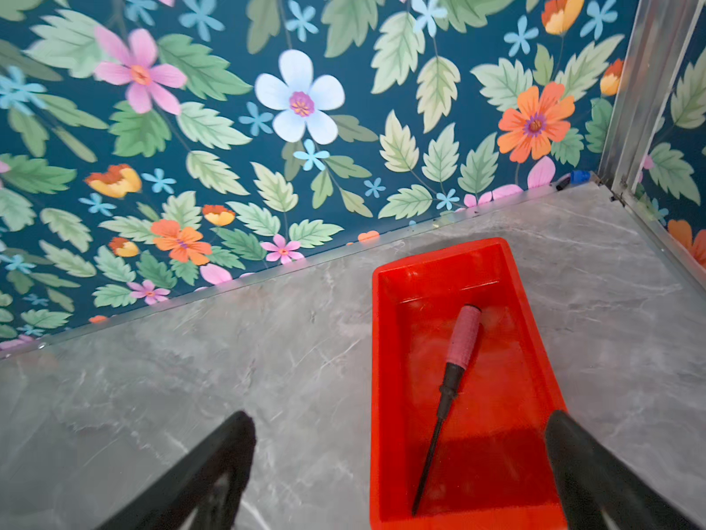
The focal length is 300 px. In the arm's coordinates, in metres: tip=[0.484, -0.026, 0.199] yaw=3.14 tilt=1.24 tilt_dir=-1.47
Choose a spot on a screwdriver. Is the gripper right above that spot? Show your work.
Screwdriver: at (466, 328)
Spot straight below the gripper: (462, 498)
Error right in the picture ≈ 0.027 m
Error up in the picture ≈ 0.114 m
Picture right, in the arm's axes = (cos(yaw), sin(yaw)) = (cos(3.14), sin(3.14)) = (-1.000, 0.002)
Picture up, in the arm's axes = (-sin(yaw), cos(yaw)) = (-0.002, -1.000)
Move = error right × picture right + error up × picture up = 0.027 × (-1.000, 0.002) + 0.114 × (-0.002, -1.000) = (-0.027, -0.114) m
Goal = tip + move = (0.484, -0.026) + (-0.027, -0.114) = (0.457, -0.140) m
Distance to move = √((-0.027)² + (-0.114)²) = 0.117 m
Lined up (within 0.02 m)? 0.117 ≥ 0.02, so no
